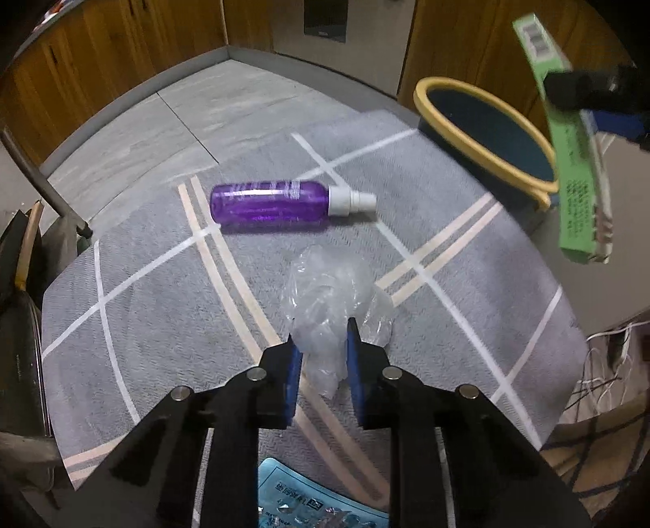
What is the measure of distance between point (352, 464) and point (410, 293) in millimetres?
127

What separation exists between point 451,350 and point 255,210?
0.573 feet

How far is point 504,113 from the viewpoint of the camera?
0.967ft

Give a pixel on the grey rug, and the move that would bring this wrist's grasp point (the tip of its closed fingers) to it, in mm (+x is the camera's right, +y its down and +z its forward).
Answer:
(163, 309), offset (-121, -2, 31)

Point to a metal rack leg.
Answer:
(45, 183)

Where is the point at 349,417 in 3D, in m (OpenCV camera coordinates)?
(0.018, 0.096, 0.136)

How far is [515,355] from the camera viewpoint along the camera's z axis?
148 mm

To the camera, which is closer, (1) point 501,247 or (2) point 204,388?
(2) point 204,388

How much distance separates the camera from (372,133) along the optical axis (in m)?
0.249

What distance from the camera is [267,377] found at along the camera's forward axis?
78 mm

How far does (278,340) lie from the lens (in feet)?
0.518

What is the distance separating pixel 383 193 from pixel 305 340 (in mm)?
151

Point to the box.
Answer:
[577,191]

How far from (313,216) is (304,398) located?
127 millimetres

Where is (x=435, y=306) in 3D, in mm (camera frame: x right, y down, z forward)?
(83, 30, 168)

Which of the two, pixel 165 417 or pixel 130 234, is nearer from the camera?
pixel 165 417

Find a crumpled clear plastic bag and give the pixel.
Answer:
(329, 293)

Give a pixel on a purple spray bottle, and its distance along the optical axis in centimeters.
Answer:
(270, 201), 17.3 centimeters

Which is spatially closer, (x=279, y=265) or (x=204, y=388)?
(x=204, y=388)

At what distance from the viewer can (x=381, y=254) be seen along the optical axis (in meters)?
0.186

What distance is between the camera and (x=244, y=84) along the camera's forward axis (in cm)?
77.4

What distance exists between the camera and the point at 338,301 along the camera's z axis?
127mm

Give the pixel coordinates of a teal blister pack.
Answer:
[309,504]
